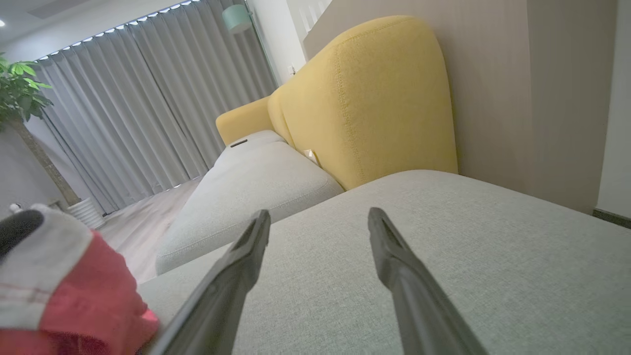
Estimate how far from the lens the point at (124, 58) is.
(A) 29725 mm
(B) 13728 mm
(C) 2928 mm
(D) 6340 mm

C

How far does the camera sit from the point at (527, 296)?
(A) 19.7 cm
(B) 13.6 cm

A

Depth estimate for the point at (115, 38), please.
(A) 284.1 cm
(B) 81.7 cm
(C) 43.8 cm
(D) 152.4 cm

A

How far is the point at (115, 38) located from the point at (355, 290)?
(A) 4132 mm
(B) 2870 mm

A

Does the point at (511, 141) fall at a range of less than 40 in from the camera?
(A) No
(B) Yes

B

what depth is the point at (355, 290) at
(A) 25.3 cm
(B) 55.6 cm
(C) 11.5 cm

A

